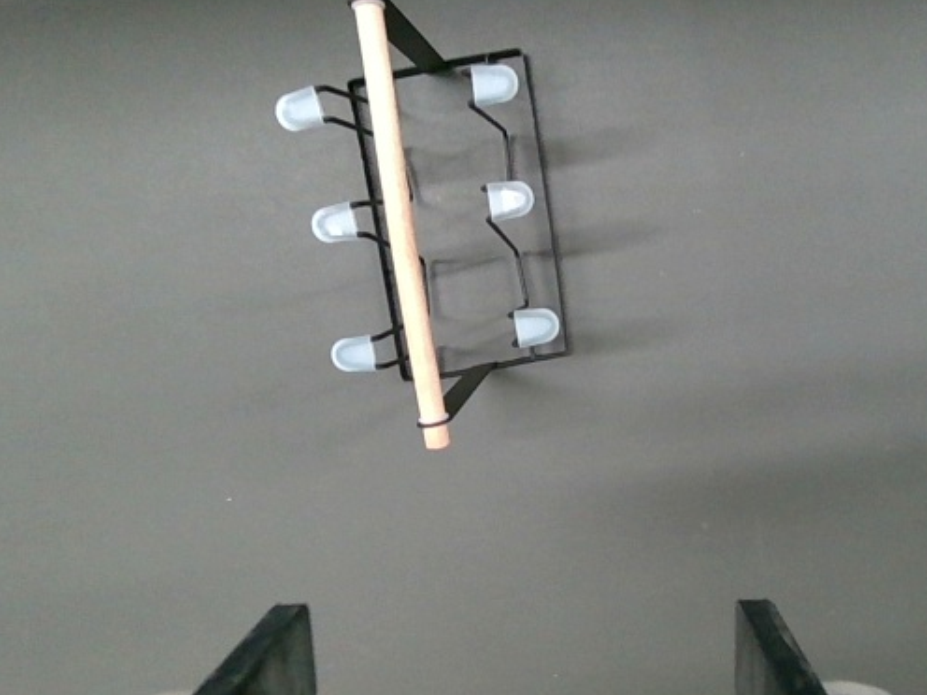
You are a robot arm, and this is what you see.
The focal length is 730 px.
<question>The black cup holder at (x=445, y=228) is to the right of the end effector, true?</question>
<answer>Nope.</answer>
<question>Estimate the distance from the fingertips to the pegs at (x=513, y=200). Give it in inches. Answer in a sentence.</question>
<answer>The separation between the fingertips and the pegs at (x=513, y=200) measures 11.1 inches.</answer>
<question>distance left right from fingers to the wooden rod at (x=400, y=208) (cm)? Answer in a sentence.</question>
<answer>In the left-right direction, the wooden rod at (x=400, y=208) is displaced from the claw by 7.4 centimeters left.</answer>
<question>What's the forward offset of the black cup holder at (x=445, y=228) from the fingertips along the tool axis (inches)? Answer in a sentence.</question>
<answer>Projected onto the approach axis, the distance from the fingertips to the black cup holder at (x=445, y=228) comes to 15.8 inches.</answer>
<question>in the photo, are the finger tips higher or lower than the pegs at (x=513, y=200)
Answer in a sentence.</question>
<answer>In the photo, the finger tips appear lower than the pegs at (x=513, y=200).</answer>
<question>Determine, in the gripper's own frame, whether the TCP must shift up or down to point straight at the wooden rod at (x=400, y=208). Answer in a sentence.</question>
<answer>To aim directly at the wooden rod at (x=400, y=208), the end effector must shift, in its own frame, up.</answer>
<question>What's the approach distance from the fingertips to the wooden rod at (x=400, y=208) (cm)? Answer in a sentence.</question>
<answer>Ignoring sideways offset, the wooden rod at (x=400, y=208) is ahead of the fingertips along the gripper's axis by 20.4 centimeters.</answer>
